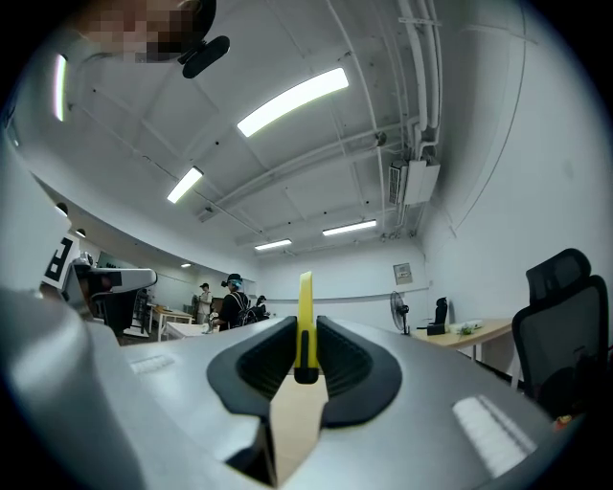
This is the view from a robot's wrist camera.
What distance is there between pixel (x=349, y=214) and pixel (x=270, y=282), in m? 3.79 m.
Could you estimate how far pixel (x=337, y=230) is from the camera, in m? 3.27 m.
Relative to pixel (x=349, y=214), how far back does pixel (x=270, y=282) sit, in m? 1.69 m.
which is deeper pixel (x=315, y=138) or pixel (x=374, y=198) Pixel (x=374, y=198).
